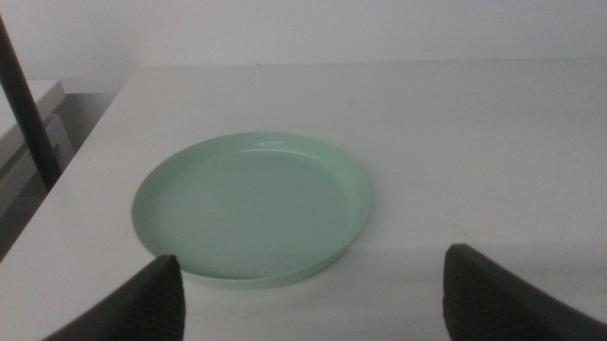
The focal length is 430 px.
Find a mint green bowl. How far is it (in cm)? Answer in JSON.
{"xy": [252, 208], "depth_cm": 34.1}
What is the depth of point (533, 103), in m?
0.492
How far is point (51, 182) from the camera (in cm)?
39.7
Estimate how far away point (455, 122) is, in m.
0.459
